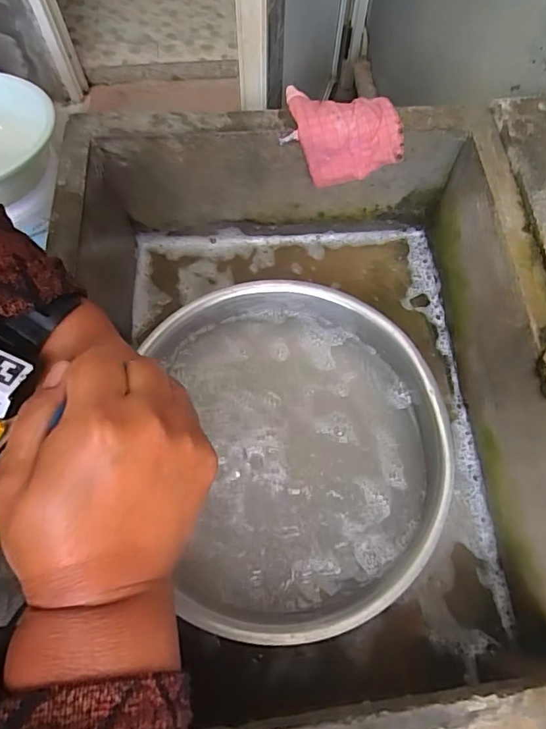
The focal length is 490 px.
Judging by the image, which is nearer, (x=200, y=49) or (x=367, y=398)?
(x=367, y=398)

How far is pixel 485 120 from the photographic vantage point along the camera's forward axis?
1.851 ft

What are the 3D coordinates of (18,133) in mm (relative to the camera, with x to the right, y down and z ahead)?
(-557, -510, 1049)

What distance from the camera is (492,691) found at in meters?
0.43

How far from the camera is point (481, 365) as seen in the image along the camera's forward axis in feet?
1.98

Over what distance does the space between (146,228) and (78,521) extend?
571 millimetres

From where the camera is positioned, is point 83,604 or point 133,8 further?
point 133,8

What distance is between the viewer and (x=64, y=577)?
0.22 m

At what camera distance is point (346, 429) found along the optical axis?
594mm

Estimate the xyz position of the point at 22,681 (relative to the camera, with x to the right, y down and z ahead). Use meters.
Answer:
(-0.097, 0.121, 0.208)

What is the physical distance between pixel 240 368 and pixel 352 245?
11.36 inches

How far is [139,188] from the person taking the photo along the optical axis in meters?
0.64

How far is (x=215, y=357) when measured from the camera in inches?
24.44

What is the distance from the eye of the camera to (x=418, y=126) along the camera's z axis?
0.57 meters

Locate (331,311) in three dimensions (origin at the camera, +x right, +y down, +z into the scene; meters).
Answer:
(0.079, -0.072, 0.639)

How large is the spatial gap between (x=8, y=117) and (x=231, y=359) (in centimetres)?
84.3

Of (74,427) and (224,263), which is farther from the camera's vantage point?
(224,263)

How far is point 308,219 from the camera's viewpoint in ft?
2.35

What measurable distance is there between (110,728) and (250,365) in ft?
1.44

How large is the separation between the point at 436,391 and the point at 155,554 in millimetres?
417

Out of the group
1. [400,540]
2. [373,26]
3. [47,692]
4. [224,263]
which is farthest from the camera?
[373,26]

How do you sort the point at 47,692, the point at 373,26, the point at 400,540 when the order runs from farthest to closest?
the point at 373,26 > the point at 400,540 > the point at 47,692

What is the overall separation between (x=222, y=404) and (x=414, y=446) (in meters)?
0.23
